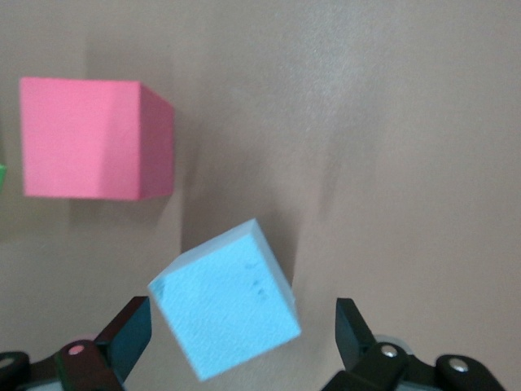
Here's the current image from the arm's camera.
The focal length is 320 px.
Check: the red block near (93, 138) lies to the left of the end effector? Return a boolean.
True
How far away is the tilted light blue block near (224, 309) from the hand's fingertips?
0.013 meters, roughly.
